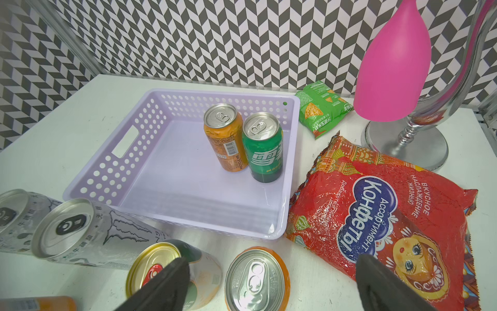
Prompt: To aim at the green bag at x=323, y=108, where should the TCP go, across and up or down (inches)?
Response: 5.4 inches right, 0.6 inches up

Prompt: I need the distance between the fingertips and the red bag at x=373, y=205. Use inches.
Response: 9.0 inches

Prompt: Hey, is the green can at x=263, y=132 within 20 inches of your fingertips right now?
Response: yep

Prompt: What is the depth gap between the gripper fingertips and the green bag at x=323, y=108, along the approach direction only (inches)?
Response: 13.6 inches

